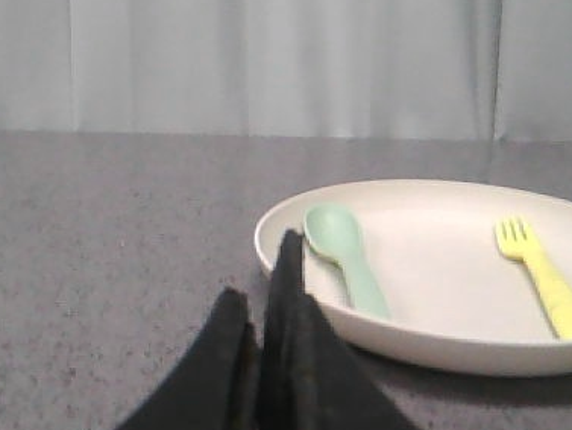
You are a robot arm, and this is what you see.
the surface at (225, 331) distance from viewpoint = 10.2 centimeters
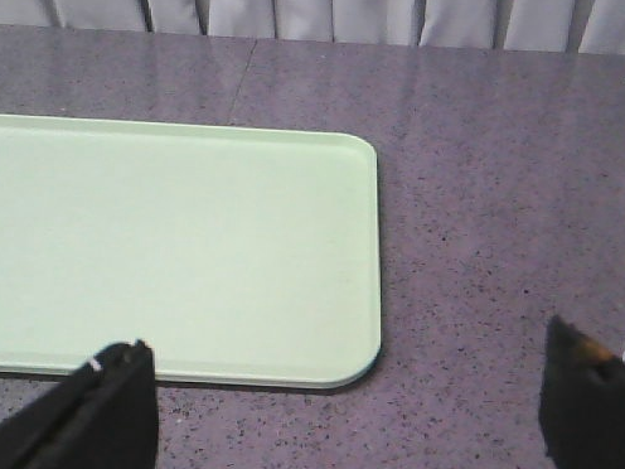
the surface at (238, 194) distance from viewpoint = 48.2 centimeters
